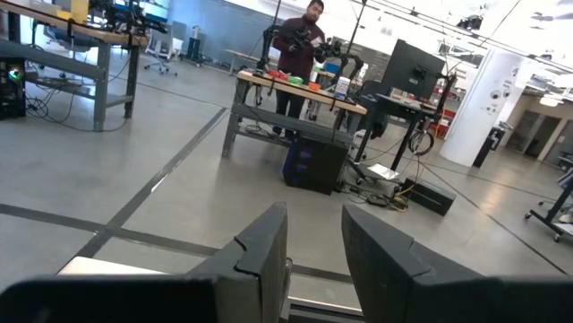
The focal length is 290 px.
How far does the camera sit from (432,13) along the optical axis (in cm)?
486.8

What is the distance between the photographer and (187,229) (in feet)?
5.58

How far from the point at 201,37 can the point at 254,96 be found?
3.27m

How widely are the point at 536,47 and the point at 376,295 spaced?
6744 mm

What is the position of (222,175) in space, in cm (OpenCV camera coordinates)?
(-55.5, 8.9, 242.9)

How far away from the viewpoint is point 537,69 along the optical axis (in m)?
5.20

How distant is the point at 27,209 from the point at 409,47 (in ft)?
10.18

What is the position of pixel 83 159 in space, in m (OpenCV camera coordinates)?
(-1.492, -0.040, 2.088)

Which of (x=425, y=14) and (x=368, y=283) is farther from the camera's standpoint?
(x=425, y=14)

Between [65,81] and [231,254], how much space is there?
3436 millimetres

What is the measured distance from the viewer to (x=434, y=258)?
0.215ft

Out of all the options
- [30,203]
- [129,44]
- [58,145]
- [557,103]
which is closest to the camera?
[30,203]

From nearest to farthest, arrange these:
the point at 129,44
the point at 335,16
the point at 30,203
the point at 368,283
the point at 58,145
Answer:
the point at 368,283, the point at 30,203, the point at 58,145, the point at 129,44, the point at 335,16

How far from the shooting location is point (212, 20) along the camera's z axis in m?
5.19

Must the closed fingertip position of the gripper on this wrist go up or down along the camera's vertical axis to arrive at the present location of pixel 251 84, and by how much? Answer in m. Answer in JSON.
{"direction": "up", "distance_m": 0.745}

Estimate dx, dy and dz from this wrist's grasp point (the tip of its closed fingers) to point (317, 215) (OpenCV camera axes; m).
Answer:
(0.211, 0.376, 2.145)

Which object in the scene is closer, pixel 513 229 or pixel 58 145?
pixel 58 145

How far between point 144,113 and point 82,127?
77.8 cm

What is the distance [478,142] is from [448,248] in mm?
3722

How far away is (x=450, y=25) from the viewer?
15.920ft

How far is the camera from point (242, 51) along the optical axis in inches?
210.06

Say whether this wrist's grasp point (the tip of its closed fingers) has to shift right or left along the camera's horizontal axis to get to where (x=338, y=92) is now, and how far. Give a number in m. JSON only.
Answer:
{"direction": "right", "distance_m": 0.436}

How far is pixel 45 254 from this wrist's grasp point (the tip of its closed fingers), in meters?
1.66

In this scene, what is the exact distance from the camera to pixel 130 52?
283.6 centimetres

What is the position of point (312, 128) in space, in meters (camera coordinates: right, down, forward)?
(0.218, -0.325, 2.635)

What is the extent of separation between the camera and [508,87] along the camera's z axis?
15.722 feet

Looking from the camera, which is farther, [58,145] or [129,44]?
[129,44]
